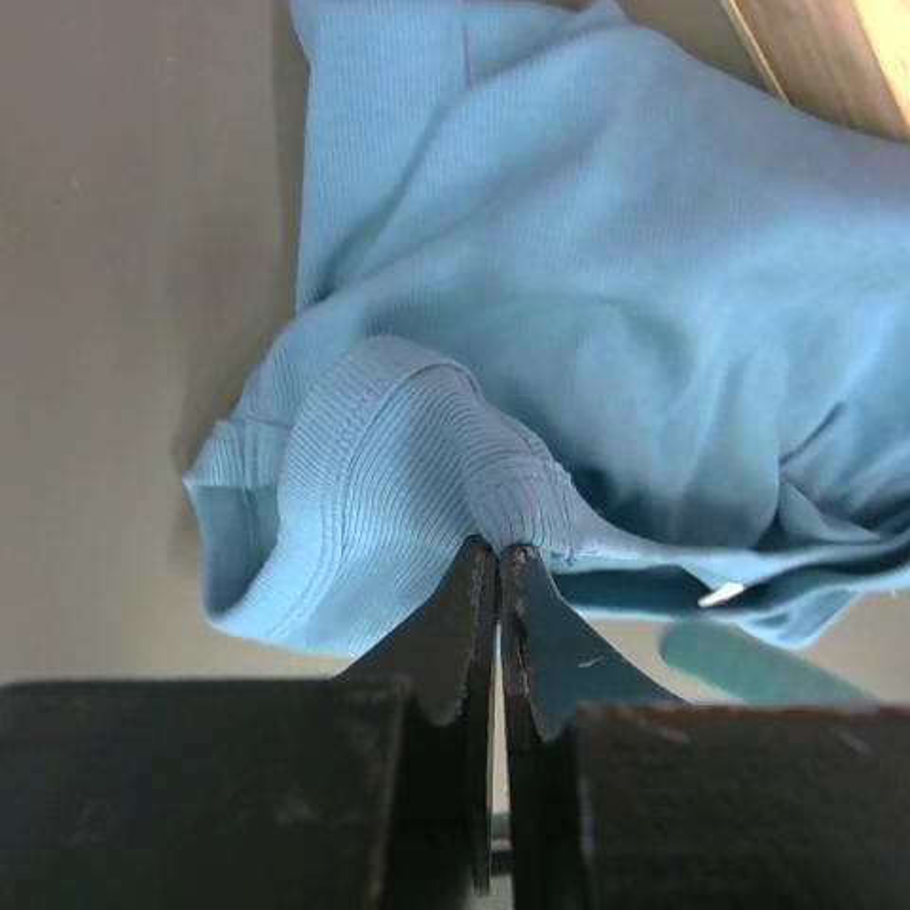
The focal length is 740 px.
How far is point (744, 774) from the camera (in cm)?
3.1
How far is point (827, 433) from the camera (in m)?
0.288
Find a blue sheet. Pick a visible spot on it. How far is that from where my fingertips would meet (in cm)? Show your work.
Where the fingertips would meet: at (499, 551), depth ~ 14.9 cm
Blue sheet: at (647, 323), depth ~ 20.0 cm
Ahead = object depth - fingertip depth = 20.0 - 14.9 = 5.1 cm
Right of the fingertips ~ 4.0 cm
Down from the fingertips ~ -5.5 cm
Straight-line distance = sqrt(ahead**2 + right**2 + down**2) = sqrt(5.1**2 + 4.0**2 + (-5.5)**2) = 8.5 cm
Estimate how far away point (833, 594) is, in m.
0.314
